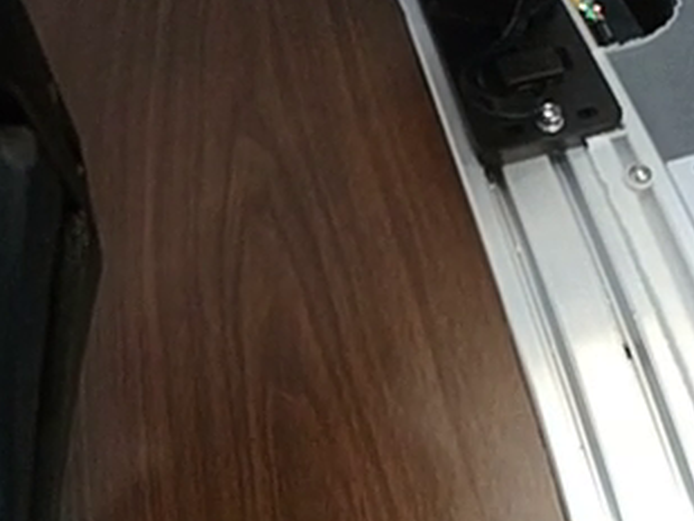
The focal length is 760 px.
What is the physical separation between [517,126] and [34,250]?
269mm

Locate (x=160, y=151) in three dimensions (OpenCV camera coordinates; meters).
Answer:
(-0.092, -0.053, 0.362)

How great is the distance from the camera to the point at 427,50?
367 millimetres

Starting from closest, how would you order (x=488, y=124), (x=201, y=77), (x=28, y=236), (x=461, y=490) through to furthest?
(x=28, y=236)
(x=461, y=490)
(x=488, y=124)
(x=201, y=77)

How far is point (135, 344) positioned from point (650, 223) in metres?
0.222

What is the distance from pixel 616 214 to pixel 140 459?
218 mm

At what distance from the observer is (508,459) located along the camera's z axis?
0.263 metres

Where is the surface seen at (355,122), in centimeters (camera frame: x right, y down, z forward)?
(0.4, -6.5, 35.1)

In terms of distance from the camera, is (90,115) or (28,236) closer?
(28,236)

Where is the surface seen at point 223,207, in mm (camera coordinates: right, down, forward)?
(-56, -24, 338)

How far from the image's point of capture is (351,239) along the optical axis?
0.320 m

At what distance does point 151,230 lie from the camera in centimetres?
33.9

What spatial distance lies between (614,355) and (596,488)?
0.052 metres

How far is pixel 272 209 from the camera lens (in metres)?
0.333

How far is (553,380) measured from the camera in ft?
0.901

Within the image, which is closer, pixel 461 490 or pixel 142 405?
pixel 461 490

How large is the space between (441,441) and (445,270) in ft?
0.234

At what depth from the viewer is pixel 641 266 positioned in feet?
0.950

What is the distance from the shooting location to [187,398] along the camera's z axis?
0.294 metres

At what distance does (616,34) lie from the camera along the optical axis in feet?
1.151

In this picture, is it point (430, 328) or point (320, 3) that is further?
point (320, 3)

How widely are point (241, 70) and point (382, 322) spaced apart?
162 mm

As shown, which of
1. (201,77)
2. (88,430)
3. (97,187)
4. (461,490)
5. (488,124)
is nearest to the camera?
(461,490)
